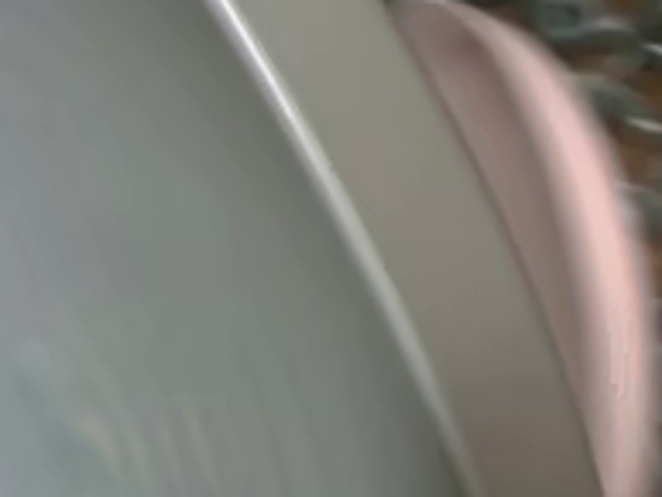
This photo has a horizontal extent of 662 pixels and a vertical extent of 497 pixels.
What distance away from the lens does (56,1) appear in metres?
0.14

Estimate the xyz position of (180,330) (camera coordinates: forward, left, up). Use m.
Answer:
(0.151, 0.018, -0.011)

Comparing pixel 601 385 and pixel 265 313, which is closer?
pixel 265 313

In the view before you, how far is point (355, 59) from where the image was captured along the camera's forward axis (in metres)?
0.08

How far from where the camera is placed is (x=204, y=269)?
0.14 m

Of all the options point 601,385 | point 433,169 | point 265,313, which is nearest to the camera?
point 433,169

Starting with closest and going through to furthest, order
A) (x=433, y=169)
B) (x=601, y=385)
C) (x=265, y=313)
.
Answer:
(x=433, y=169) → (x=265, y=313) → (x=601, y=385)

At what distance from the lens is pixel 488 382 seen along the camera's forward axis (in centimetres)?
7.7

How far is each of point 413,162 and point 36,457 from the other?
0.12m

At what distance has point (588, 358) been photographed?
0.835 feet

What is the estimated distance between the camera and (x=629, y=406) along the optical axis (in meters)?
0.25

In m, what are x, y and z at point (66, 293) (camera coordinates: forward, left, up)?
(0.168, 0.035, -0.006)

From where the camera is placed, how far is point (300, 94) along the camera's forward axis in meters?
0.07

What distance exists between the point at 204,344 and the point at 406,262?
0.243ft

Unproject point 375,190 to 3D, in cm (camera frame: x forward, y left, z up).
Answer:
(7.7, -0.3, 0.4)

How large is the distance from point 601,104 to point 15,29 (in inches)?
13.64

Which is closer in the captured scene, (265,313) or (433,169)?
(433,169)

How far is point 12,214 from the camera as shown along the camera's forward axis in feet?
0.56

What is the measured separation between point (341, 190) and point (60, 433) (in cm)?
11.8

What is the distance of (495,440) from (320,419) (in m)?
0.06

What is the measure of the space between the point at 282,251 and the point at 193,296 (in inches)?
0.89

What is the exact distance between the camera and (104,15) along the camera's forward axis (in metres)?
0.14
